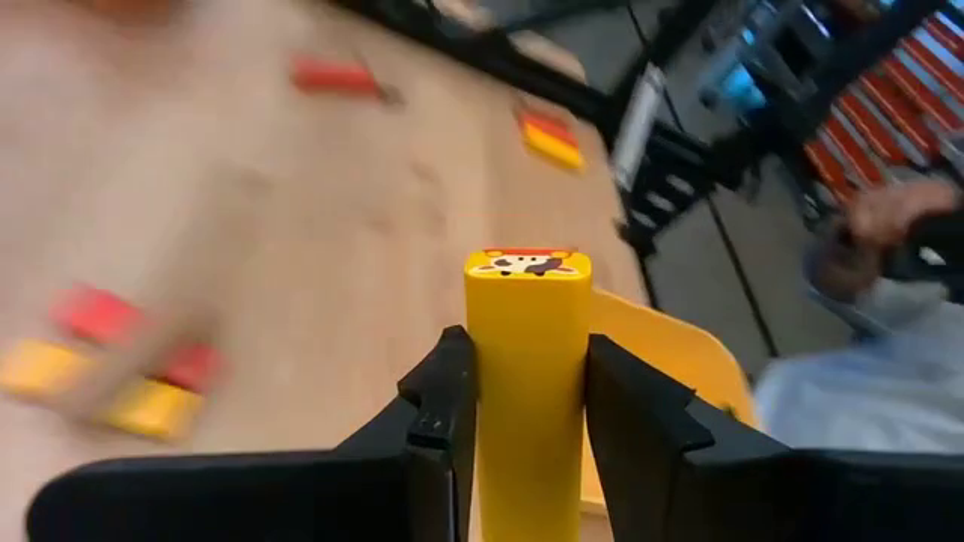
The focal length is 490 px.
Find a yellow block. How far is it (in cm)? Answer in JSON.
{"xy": [41, 369], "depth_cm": 22.3}
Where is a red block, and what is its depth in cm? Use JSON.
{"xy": [95, 315], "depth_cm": 24.7}
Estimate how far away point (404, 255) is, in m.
0.388
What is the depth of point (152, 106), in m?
0.350
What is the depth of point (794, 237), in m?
3.065
